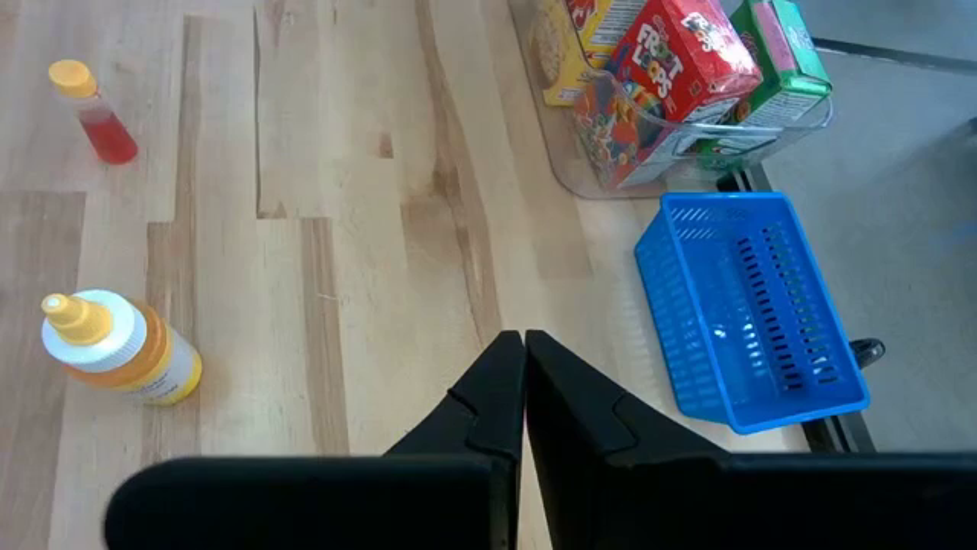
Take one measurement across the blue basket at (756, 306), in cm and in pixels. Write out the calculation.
Physical span ≈ 11.8 cm
Opposite edges: (657, 332), (825, 285)
Span in pixels = √((825 - 657)² + (332 - 285)²) = 174 px
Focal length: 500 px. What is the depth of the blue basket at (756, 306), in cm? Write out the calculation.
Depth = focal length × physical span / span in pixels = 500 × 11.8 / 174 = 33.9 cm
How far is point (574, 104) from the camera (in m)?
0.387
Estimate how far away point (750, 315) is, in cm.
37.7
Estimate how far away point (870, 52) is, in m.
2.256
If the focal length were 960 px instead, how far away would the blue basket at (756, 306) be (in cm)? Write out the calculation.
Depth = focal length × physical span / span in pixels = 960 × 11.8 / 174 = 65.1 cm
